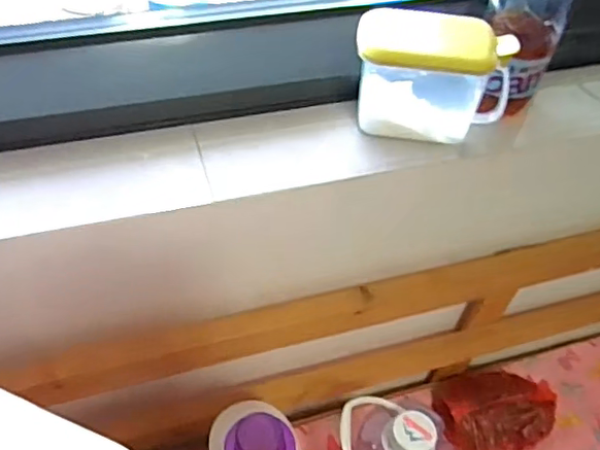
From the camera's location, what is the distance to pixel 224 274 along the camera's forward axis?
597 millimetres

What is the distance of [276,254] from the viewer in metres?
0.603

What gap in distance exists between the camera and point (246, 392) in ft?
2.164

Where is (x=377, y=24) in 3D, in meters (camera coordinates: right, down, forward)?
(0.062, -0.161, 0.492)

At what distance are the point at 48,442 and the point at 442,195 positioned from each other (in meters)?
0.421

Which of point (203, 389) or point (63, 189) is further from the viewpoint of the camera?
point (203, 389)

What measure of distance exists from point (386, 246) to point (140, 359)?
0.843 feet

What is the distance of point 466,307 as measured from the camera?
2.406ft

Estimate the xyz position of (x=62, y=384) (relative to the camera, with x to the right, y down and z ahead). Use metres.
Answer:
(-0.201, 0.135, 0.487)

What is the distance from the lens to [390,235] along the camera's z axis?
0.583 metres

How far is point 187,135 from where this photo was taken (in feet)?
1.693

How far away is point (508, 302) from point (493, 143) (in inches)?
10.00

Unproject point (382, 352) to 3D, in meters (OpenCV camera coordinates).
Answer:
(0.098, 0.153, 0.706)

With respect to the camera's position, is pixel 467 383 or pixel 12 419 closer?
pixel 12 419

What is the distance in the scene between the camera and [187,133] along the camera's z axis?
1.700ft

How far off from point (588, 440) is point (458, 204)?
46.9 cm

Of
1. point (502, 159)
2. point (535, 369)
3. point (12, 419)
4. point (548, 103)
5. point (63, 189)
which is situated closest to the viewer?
point (12, 419)

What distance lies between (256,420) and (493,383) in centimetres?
41.1

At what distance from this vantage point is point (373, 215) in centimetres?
58.3

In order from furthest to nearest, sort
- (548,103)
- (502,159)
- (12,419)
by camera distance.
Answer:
(548,103) → (502,159) → (12,419)

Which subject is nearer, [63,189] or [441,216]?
[63,189]

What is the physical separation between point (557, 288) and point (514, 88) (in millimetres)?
320

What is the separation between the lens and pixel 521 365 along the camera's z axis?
34.31 inches
